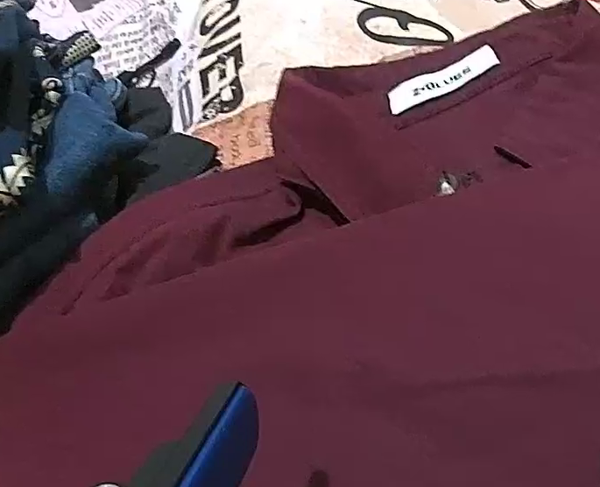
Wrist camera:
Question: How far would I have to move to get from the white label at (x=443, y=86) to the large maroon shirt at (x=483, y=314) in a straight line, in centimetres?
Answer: 13.9

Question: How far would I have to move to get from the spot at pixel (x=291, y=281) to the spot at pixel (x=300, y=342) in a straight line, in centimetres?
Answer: 2.9

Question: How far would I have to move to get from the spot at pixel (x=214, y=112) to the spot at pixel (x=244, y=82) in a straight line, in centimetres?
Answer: 2.7

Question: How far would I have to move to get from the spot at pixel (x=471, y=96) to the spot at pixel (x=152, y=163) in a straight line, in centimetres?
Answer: 17.1

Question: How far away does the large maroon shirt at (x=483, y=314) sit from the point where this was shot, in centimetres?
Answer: 17.8

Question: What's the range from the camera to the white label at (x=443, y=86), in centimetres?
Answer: 26.5

